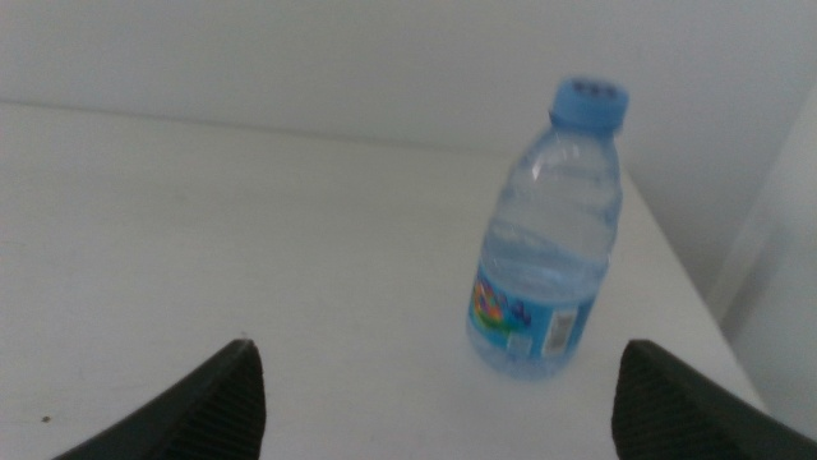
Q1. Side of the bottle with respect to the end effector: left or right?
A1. right

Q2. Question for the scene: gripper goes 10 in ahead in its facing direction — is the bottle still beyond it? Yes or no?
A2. no

